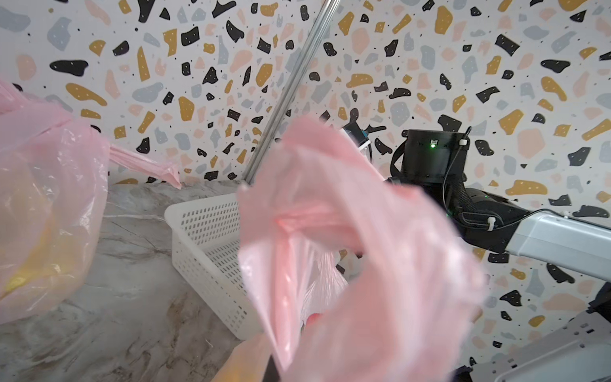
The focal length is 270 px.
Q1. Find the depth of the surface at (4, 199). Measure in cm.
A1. 24.9 centimetres.

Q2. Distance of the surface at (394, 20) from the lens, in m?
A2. 0.776 metres.

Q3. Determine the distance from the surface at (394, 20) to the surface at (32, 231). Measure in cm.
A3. 87.4 centimetres.

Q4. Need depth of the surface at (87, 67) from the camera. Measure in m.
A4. 0.435 metres.

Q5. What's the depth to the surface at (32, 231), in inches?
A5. 10.4 inches.

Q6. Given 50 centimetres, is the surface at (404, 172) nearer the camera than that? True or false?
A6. True.

